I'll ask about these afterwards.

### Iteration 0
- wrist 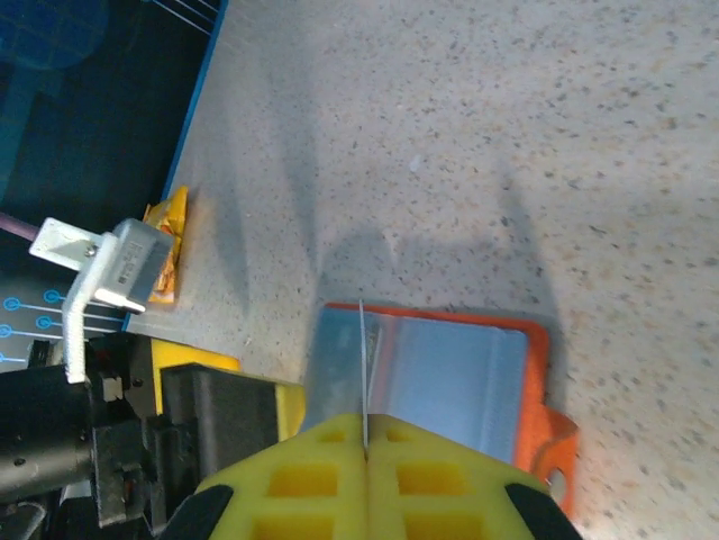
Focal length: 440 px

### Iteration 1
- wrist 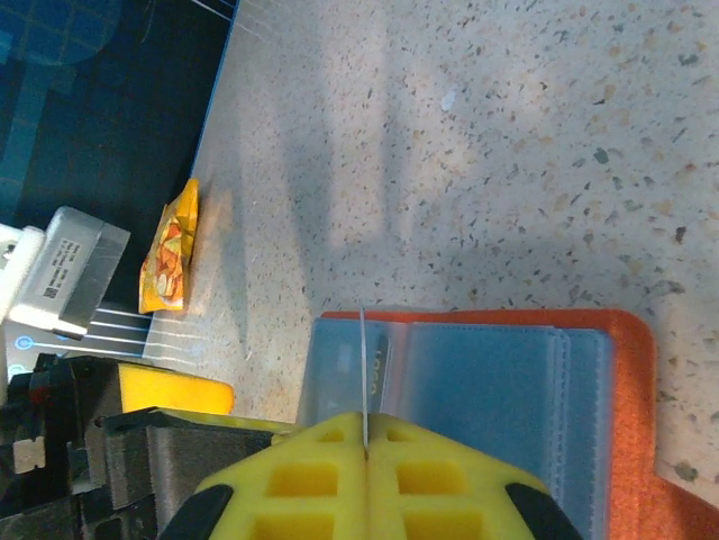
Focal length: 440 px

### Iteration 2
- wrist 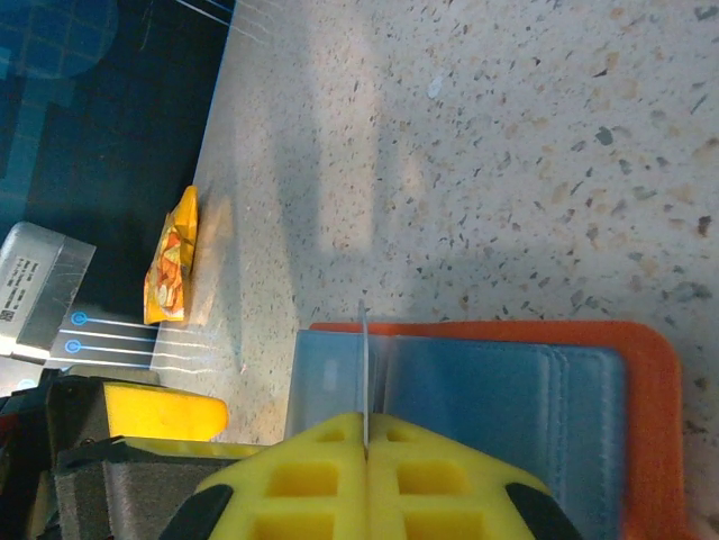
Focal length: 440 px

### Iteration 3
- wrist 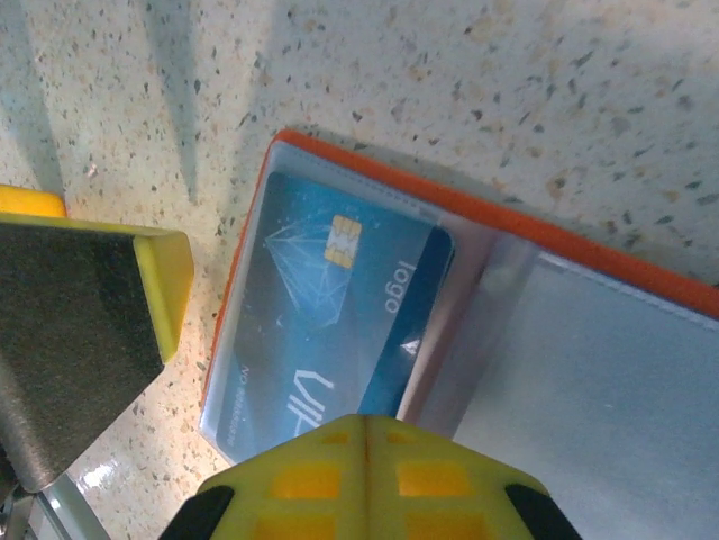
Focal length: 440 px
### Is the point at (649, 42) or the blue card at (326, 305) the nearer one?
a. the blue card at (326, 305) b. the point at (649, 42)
b

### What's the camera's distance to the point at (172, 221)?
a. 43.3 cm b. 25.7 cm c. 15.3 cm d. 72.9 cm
c

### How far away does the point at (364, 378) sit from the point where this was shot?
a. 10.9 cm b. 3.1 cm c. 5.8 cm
a

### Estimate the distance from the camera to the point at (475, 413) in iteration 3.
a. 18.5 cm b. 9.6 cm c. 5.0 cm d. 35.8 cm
b

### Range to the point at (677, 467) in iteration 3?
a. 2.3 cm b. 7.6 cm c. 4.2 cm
b

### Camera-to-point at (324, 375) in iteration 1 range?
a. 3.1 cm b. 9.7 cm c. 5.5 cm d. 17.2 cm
d

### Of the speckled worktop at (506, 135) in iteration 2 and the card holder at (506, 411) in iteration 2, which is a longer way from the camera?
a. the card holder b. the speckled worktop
b

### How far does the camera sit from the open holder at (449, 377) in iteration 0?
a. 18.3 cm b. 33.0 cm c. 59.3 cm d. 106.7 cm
a

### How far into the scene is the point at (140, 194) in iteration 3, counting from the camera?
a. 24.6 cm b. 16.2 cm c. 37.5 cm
b

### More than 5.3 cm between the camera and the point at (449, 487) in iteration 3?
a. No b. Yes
b

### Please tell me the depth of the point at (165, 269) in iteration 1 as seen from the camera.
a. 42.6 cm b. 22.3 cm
a

